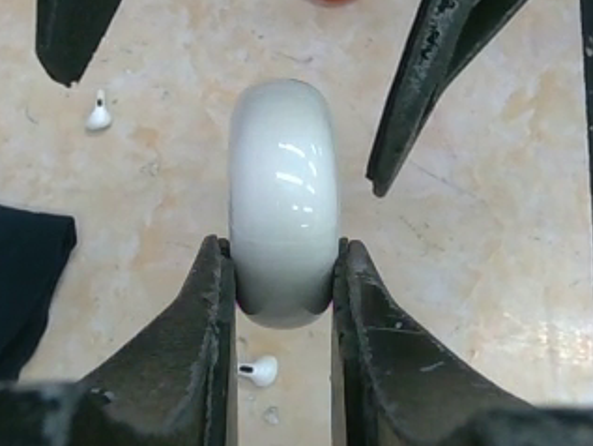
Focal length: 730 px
The range from the camera to the spot at pixel [438, 259] is 41.6 cm.
Of the spot at pixel [116, 44] and the spot at pixel [328, 210], the one sitting further away is the spot at pixel [116, 44].
From the viewpoint of this photo, the spot at pixel [135, 255] is 43.4 cm away.
Of the spot at pixel [210, 227] and the spot at pixel [373, 310], the one nearer the lens is the spot at pixel [373, 310].
In this image, the depth of the spot at pixel [421, 289] is roughly 40.9 cm.
